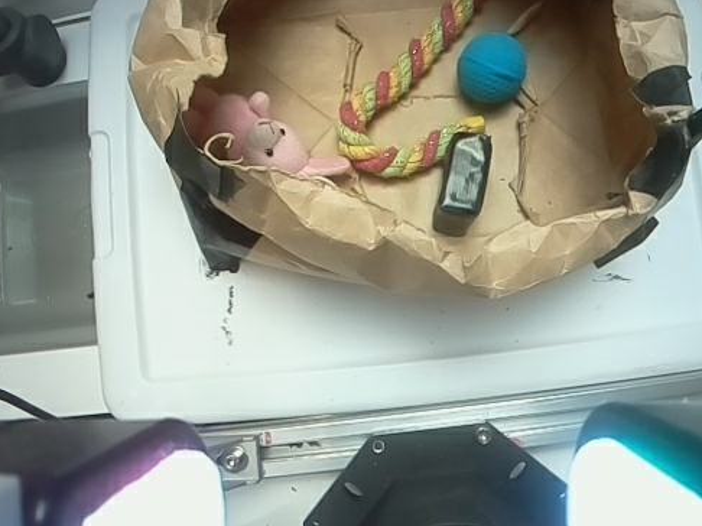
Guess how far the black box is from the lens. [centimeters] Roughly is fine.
27

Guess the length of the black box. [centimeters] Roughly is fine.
6

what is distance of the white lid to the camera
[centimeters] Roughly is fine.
28

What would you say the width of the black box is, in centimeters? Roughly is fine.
2

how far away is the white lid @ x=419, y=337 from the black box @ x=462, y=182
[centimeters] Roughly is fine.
9

